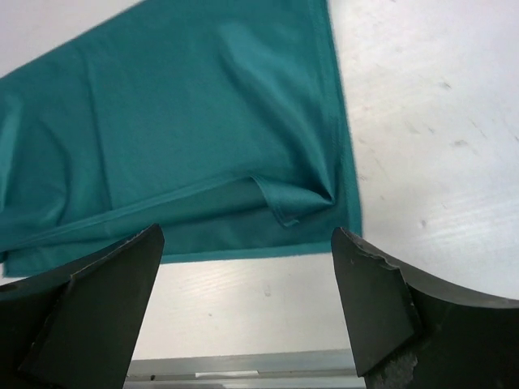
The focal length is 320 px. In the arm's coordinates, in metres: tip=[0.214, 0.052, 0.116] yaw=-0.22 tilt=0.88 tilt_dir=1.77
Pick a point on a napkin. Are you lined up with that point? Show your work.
Napkin: pixel (186, 138)
Going straight down, the gripper lands at: (310, 208)
Error right in the picture ≈ -0.111 m
Error up in the picture ≈ 0.056 m
Picture right, in the arm's axes = (cos(yaw), sin(yaw)) = (cos(-0.22), sin(-0.22)) = (0.976, -0.218)
Picture up, in the arm's axes = (-sin(yaw), cos(yaw)) = (0.218, 0.976)
Move = error right × picture right + error up × picture up = -0.111 × (0.976, -0.218) + 0.056 × (0.218, 0.976) = (-0.096, 0.079) m
New position = tip + move = (0.214, 0.052) + (-0.096, 0.079) = (0.118, 0.131) m
Distance to move = √((-0.096)² + 0.079²) = 0.124 m
Lined up (within 0.02 m)? 0.124 ≥ 0.02, so no
